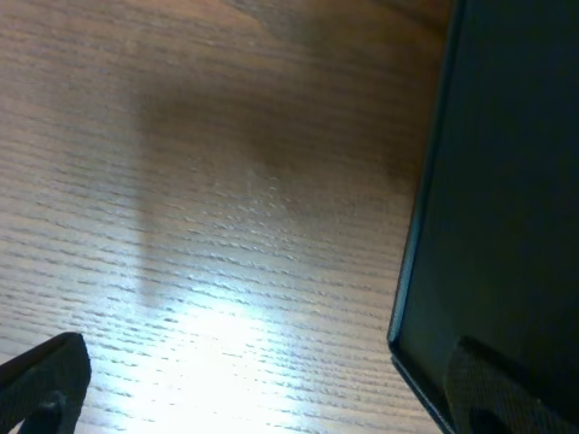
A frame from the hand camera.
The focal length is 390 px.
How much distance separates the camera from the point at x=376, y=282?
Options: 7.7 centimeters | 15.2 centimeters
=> 15.2 centimeters
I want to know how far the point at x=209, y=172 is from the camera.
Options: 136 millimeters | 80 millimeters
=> 136 millimeters
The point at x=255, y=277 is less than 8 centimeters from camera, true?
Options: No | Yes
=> No
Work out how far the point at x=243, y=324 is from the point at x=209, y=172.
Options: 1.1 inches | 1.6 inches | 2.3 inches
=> 2.3 inches
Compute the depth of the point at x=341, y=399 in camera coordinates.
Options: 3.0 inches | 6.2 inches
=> 6.2 inches
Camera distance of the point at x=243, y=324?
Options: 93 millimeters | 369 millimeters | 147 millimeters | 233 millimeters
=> 147 millimeters
